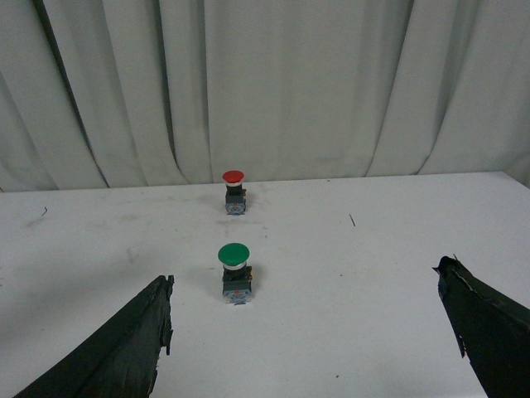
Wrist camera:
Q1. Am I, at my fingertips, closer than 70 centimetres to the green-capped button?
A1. Yes.

